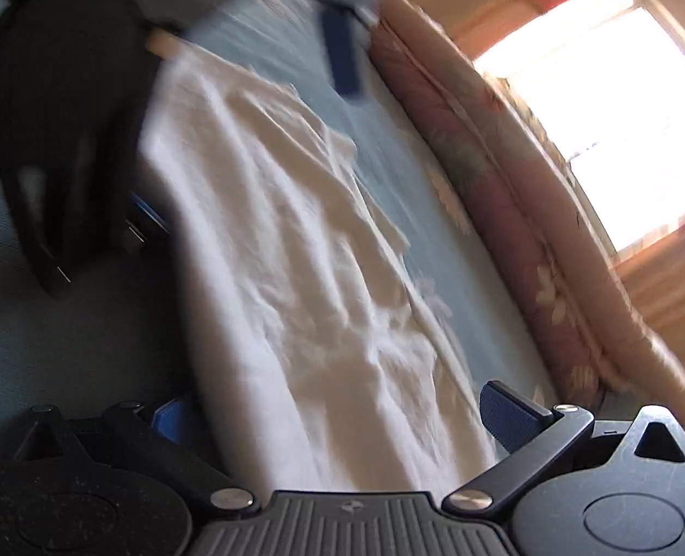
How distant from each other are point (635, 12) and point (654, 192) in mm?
1303

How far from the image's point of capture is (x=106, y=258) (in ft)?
0.424

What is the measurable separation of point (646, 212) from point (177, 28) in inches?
102.99

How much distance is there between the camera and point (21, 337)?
0.297ft

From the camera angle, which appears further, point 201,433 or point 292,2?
point 292,2

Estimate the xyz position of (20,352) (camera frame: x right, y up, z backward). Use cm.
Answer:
(-9.3, -2.1, -8.8)

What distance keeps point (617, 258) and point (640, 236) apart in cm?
25.5

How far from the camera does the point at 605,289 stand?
70.6cm

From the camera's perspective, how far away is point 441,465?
21.4 cm

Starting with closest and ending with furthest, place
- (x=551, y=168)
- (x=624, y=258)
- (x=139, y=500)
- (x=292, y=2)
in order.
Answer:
(x=139, y=500), (x=292, y=2), (x=551, y=168), (x=624, y=258)

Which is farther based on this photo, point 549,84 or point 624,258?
point 549,84

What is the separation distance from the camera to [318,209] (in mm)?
272

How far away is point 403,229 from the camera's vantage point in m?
0.415

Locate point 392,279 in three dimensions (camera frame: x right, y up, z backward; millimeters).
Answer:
(34, -1, -280)

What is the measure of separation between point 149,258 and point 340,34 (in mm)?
122

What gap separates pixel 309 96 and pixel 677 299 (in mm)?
2299

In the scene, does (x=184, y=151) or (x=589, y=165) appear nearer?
(x=184, y=151)

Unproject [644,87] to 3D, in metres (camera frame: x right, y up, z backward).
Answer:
(1.891, 1.229, -1.812)

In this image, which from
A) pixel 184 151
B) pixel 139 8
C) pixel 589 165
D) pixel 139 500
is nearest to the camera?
pixel 139 500

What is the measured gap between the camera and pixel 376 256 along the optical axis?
0.283 meters

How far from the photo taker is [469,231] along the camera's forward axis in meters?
0.707

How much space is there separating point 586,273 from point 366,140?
1.812 ft

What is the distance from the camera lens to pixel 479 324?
18.18 inches
